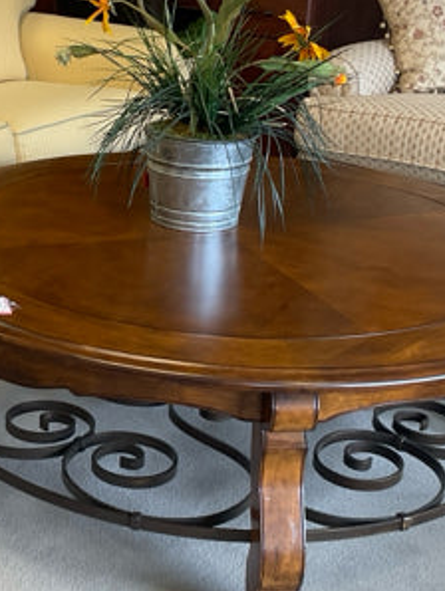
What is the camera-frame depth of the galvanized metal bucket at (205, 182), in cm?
189.6
